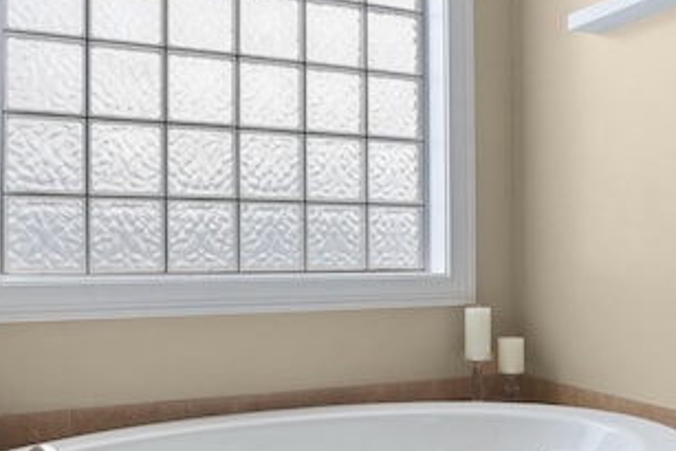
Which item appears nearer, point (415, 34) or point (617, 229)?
point (617, 229)

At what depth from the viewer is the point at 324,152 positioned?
2260 millimetres

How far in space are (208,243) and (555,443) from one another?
41.5 inches

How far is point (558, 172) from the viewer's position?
2253 millimetres

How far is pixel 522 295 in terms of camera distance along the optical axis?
7.82ft

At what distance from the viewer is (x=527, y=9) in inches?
94.0

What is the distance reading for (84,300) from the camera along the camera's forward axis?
5.98 feet

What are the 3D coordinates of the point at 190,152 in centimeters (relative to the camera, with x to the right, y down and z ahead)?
(-41, -20, 207)

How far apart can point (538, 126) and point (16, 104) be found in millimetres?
1496

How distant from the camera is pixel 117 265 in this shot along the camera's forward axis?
6.48 ft

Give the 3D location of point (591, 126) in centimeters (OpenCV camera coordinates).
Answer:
(71, -28, 213)

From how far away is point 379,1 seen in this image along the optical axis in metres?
2.37

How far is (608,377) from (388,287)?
658 mm

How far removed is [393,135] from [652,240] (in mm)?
833

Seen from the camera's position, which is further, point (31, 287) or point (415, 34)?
point (415, 34)

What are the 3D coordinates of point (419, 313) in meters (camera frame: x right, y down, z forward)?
(0.25, 0.27, 2.25)

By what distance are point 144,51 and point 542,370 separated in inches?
59.0

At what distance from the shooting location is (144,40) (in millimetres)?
2047

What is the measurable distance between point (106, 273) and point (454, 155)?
1.10 metres

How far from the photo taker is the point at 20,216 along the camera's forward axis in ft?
6.19

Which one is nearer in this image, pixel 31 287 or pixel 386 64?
pixel 31 287
